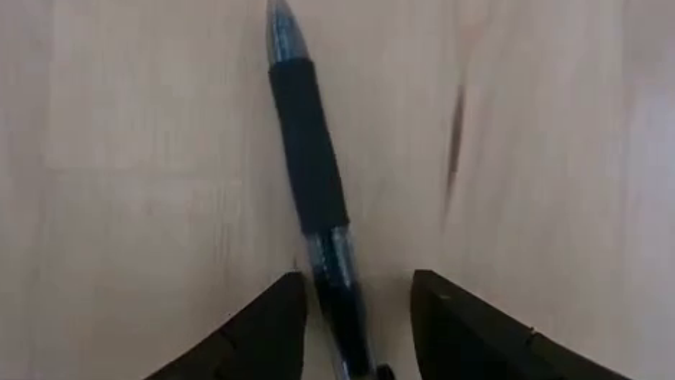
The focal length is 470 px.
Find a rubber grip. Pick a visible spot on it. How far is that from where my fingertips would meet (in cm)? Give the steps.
Where the fingertips would meet: pixel (346, 292), depth ≈ 11.0 cm
Rubber grip: pixel (317, 190), depth ≈ 10.5 cm
Ahead = object depth - fingertip depth = 10.5 - 11.0 = -0.5 cm
Right of the fingertips ≈ -0.7 cm
Down from the fingertips ≈ -2.4 cm
Straight-line distance = √(ahead² + right² + down²) = √((-0.5)² + (-0.7)² + (-2.4)²) = 2.5 cm
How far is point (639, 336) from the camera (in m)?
0.115
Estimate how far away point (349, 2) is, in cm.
11.2
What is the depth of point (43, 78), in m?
0.107
